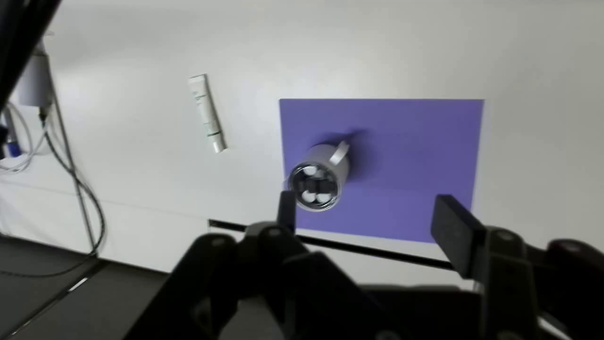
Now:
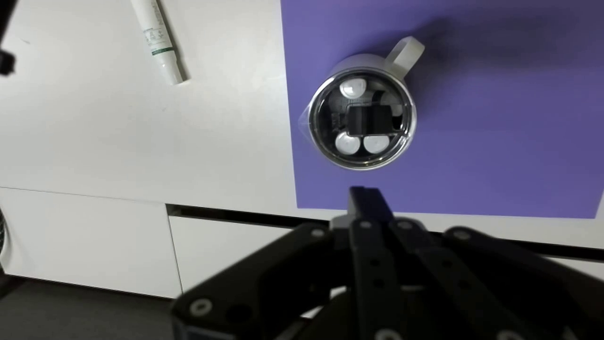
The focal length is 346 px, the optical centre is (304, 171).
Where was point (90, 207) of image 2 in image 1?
[160, 217]
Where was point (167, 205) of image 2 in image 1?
[209, 220]
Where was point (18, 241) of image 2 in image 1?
[110, 236]
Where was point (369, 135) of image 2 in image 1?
[319, 193]
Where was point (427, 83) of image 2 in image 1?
[361, 160]
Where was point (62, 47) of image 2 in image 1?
[156, 125]
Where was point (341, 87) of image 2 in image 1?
[304, 169]
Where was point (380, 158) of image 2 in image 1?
[324, 205]
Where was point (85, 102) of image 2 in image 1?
[165, 156]
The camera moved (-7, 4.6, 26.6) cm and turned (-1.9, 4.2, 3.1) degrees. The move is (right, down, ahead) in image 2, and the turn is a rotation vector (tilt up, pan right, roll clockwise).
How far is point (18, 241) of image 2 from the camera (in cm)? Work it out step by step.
In image 1: (110, 236)
Lens distortion: small
With the camera's turn undone = (110, 236) rotated by (1.9, -4.2, -3.1) degrees = (80, 238)
Shift in x = 80 - 18 = 62 px
Pixels from centre = 80 - 304 = -224 px
Depth = (focal length * move right - pixels from centre * move ahead) / shift = (346 * (-7) - (-224) * 26.6) / 62 = (-2422 - (-5958.4)) / 62 = 3536.4 / 62 = 57.0 cm
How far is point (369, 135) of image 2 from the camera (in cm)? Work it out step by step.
In image 1: (319, 193)
Lens distortion: small
With the camera's turn undone = (319, 193) rotated by (1.9, -4.2, -3.1) degrees = (294, 181)
Shift in x = 294 - 369 = -75 px
Pixels from centre = 294 - 304 = -10 px
Depth = (focal length * move right - pixels from centre * move ahead) / shift = (346 * (-7) - (-10) * 26.6) / (-75) = (-2422 - (-266)) / (-75) = -2156 / (-75) = 28.7 cm
